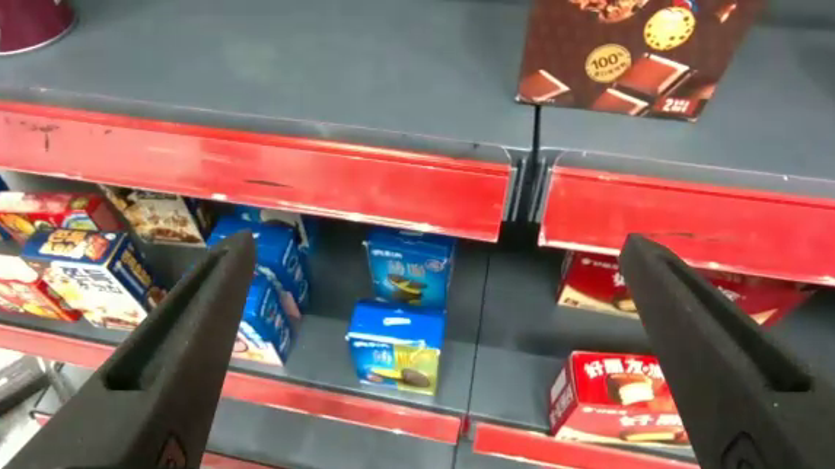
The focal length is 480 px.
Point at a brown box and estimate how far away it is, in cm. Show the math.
Pixel: (628, 57)
Edge pixels: (523, 60), (729, 60)
Apparent span = 729 - 523 = 206 px
Physical span ≈ 8.4 cm
Depth = focal length · physical span / apparent span = 480 · 8.4 / 206 = 19.6 cm
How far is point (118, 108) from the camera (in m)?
0.240
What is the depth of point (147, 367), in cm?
8.4
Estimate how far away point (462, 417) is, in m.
0.554
